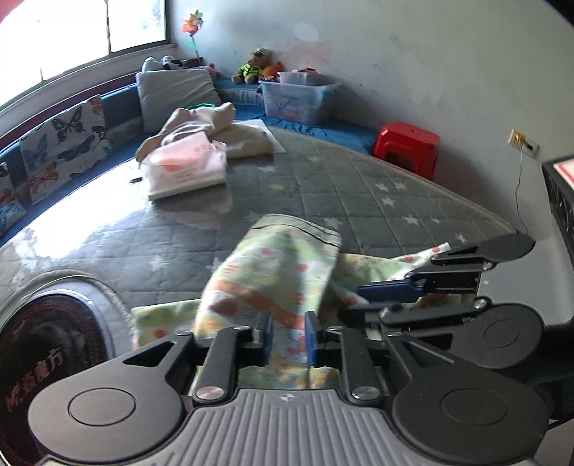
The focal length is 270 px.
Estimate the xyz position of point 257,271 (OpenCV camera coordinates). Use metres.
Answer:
(-0.025, 0.016, 0.208)

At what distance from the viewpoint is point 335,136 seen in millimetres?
1353

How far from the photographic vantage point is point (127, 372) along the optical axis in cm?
6.3

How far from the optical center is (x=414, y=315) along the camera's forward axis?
143 mm

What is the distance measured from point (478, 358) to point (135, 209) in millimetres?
418

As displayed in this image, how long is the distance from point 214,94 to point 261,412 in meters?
2.140

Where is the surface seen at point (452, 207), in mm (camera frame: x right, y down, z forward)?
(265, -70, 370)

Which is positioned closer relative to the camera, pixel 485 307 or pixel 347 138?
pixel 485 307

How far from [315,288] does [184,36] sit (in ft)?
9.583

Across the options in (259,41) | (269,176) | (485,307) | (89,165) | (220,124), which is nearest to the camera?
(485,307)

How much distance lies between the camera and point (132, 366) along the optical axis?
0.066 metres

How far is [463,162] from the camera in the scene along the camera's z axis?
49.45 inches

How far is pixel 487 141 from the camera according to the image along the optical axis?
108.5cm

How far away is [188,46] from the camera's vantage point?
6.287ft

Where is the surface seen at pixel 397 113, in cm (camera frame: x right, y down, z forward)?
(65.2, -82.3, 135.4)

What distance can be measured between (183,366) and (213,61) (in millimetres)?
2602

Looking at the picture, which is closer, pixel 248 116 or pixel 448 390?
pixel 448 390

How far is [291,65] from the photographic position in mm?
1561

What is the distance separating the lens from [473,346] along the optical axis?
0.096 m

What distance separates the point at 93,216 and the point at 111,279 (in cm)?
16.1

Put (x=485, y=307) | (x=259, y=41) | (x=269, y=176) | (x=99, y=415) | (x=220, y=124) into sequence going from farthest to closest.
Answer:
(x=259, y=41) > (x=220, y=124) > (x=269, y=176) > (x=485, y=307) > (x=99, y=415)

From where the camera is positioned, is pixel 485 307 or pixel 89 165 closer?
pixel 485 307

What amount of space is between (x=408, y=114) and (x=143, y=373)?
1.686m
